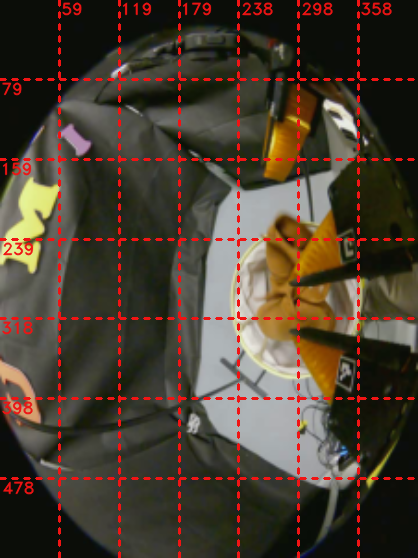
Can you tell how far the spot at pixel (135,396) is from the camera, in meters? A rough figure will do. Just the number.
0.57
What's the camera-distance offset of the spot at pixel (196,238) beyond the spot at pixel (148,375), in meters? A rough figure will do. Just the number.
0.30
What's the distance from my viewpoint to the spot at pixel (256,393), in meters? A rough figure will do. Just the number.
0.70
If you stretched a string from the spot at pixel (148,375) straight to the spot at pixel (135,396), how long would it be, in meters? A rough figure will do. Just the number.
0.11
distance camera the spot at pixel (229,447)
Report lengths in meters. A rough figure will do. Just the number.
0.68
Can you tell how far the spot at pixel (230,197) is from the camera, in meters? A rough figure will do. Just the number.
1.01
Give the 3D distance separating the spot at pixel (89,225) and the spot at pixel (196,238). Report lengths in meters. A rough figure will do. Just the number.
0.60
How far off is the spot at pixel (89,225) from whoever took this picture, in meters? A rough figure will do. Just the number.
0.46
